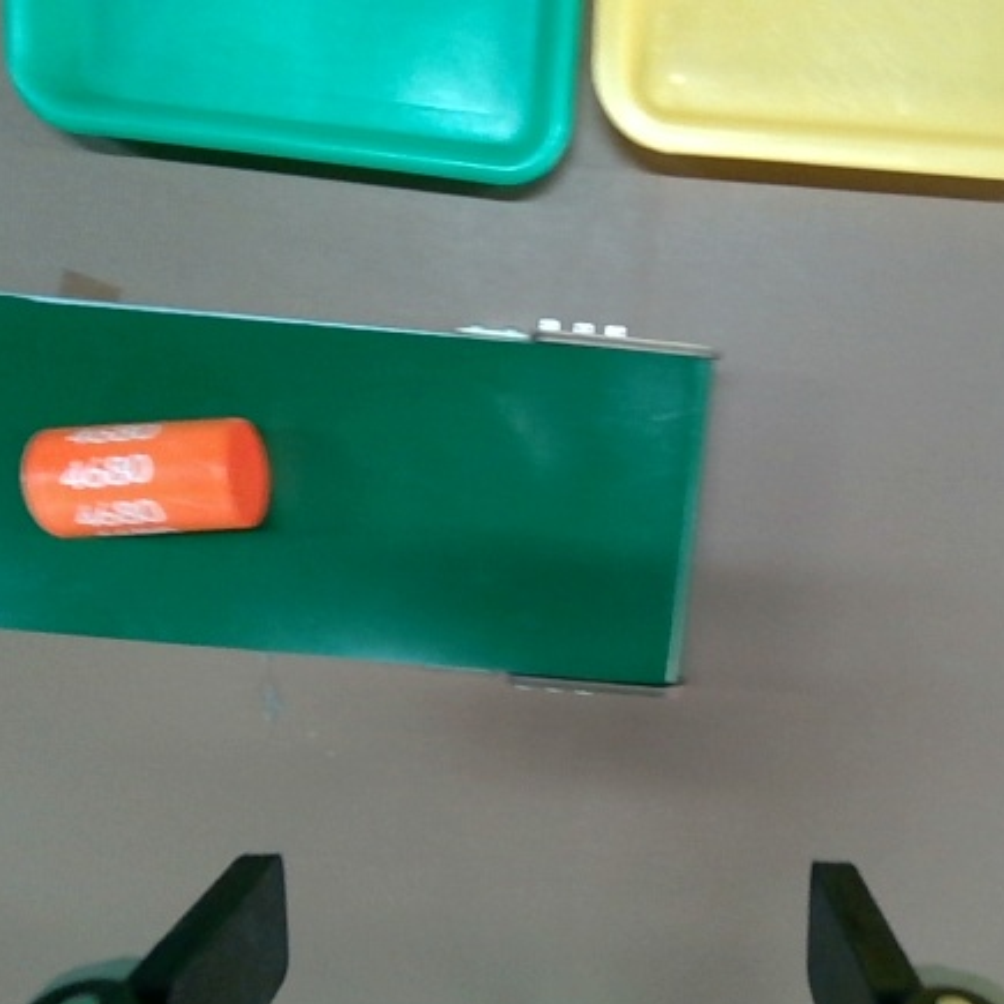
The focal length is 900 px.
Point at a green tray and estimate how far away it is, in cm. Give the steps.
Position in the image: (289, 84)
Endpoints: (19, 93), (575, 93)
Span in pixels = 575 - 19 = 556 px
Physical span ≈ 24.9 cm
Depth = focal length · physical span / span in pixels = 900 · 24.9 / 556 = 40.3 cm
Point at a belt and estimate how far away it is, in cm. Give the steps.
Position in the image: (446, 508)
Endpoints: (268, 649), (293, 322)
Span in pixels = √((293 - 268)² + (649 - 322)²) = 328 px
Physical span ≈ 14.6 cm
Depth = focal length · physical span / span in pixels = 900 · 14.6 / 328 = 40.1 cm
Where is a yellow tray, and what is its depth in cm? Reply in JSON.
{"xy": [887, 84], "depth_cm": 42.3}
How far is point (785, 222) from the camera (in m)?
0.435
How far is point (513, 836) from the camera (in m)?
0.502
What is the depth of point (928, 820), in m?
0.504
